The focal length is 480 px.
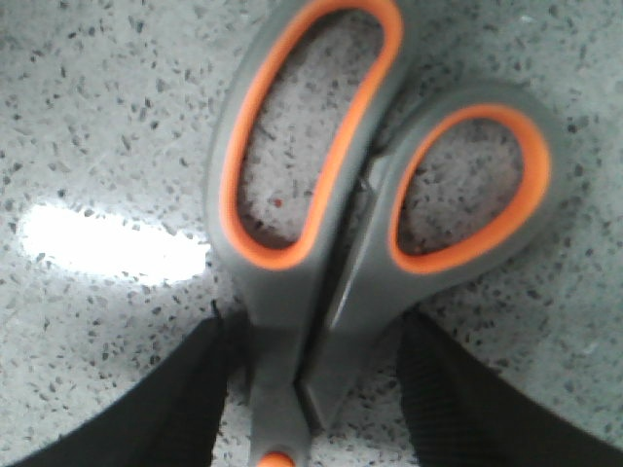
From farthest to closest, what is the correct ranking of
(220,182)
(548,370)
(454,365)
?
(548,370)
(220,182)
(454,365)

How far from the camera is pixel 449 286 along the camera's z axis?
0.114m

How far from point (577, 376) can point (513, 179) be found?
57 millimetres

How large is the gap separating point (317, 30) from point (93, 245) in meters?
0.077

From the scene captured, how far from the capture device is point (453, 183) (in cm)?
11.9

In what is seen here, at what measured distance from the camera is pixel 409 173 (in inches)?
4.30

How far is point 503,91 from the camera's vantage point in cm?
10.7

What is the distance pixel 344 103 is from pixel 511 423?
77 mm

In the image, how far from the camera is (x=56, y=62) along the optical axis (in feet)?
0.382

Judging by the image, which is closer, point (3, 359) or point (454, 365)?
point (454, 365)

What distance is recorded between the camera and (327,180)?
0.109 meters

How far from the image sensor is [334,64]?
11.4 centimetres

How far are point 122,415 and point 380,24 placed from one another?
9.5 centimetres

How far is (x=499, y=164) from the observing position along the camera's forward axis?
0.389ft

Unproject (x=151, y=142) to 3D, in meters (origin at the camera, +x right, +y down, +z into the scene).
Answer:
(-0.041, -0.020, 0.119)

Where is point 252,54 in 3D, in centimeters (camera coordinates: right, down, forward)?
(-1.4, -3.7, 10.6)

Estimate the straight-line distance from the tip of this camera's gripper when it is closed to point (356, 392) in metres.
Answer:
0.021

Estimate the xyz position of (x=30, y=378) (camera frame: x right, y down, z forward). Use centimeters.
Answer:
(-7.5, 4.1, 12.7)

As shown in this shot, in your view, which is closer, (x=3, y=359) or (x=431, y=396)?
(x=431, y=396)

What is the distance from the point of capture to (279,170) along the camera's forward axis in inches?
4.64

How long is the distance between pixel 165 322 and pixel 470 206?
0.084m

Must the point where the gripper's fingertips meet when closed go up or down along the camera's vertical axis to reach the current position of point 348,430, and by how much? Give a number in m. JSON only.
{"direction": "down", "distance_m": 0.025}

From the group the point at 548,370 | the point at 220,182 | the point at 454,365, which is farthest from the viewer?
the point at 548,370

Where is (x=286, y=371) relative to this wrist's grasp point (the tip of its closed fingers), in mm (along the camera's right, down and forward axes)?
(-8, 5, 0)

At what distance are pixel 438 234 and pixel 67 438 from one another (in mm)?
89

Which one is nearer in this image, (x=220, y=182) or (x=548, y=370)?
(x=220, y=182)

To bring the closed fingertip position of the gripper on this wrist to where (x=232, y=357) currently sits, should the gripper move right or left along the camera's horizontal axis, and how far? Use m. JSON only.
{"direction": "left", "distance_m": 0.022}
